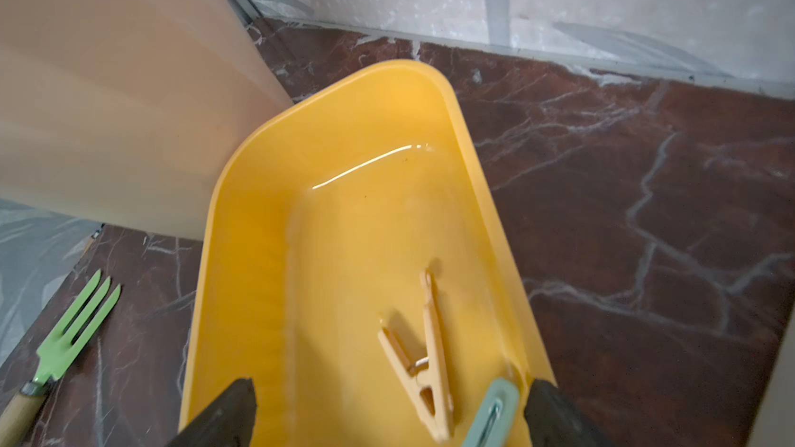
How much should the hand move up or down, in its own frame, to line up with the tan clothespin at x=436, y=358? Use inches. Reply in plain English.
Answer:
The gripper's vertical error to the tan clothespin at x=436, y=358, expressed in its own frame, is 1.8in down.
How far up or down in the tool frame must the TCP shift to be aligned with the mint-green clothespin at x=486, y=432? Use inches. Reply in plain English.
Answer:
The up/down move of the end effector in its own frame that lines it up with the mint-green clothespin at x=486, y=432 is 2.2in down.
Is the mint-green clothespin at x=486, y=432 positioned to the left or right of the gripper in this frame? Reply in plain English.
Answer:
The side of the gripper that the mint-green clothespin at x=486, y=432 is on is the right.
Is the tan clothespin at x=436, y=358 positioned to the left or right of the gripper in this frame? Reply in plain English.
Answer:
The side of the gripper that the tan clothespin at x=436, y=358 is on is the right.
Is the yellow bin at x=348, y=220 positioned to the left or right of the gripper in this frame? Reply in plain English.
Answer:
The side of the gripper that the yellow bin at x=348, y=220 is on is the left.
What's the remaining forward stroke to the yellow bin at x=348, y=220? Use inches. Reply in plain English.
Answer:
The along-axis distance from the fingertips to the yellow bin at x=348, y=220 works out to 5.5in.
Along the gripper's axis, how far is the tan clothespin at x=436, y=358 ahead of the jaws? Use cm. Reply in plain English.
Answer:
The approach-axis offset between the TCP and the tan clothespin at x=436, y=358 is 5.0cm.
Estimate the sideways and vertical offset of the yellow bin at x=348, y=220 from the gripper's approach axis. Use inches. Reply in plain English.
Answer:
Aligning the claw with the yellow bin at x=348, y=220 in the gripper's own frame takes 1.2in left and 0.8in down.
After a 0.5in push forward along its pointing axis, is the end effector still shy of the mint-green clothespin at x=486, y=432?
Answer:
yes
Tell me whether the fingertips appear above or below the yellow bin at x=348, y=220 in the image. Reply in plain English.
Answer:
In the image, the fingertips are below the yellow bin at x=348, y=220.
